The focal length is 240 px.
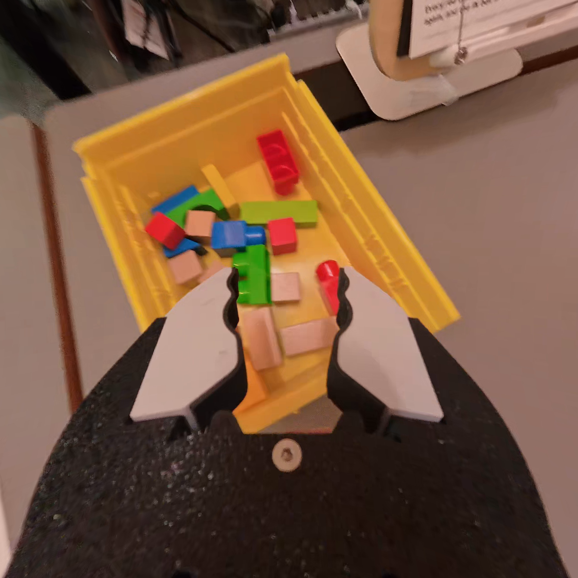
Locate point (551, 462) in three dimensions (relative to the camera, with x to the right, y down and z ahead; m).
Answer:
(0.268, 0.177, 0.247)

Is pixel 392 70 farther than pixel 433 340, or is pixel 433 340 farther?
pixel 392 70

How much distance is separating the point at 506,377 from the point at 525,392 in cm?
2.3

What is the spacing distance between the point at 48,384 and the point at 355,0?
2.124 meters

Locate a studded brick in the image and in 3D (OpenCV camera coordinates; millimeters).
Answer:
(278, 159), at (-12, -150, 281)

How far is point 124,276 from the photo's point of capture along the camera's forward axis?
0.617 ft

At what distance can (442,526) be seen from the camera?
4.0 centimetres

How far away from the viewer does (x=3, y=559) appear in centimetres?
23.7

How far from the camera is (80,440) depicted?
55mm

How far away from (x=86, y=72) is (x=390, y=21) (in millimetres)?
1851

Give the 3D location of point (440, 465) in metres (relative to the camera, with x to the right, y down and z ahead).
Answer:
(0.032, 0.037, 0.051)

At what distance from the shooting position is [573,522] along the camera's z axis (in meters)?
0.237

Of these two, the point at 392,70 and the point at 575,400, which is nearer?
the point at 392,70

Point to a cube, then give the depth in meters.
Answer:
(164, 229), 0.243 meters

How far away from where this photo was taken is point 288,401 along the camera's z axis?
0.709ft

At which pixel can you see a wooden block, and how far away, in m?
(261,337), 0.246 m

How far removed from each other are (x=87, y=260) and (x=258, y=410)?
0.275 meters

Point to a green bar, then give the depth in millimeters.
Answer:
(278,212), 287 millimeters

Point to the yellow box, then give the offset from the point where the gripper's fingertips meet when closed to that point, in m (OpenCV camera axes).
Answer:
(175, 131), offset (-0.112, -0.144, 0.095)

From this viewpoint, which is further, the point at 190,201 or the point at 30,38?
the point at 30,38

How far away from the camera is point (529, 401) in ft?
0.848

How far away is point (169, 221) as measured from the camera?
24.5 centimetres
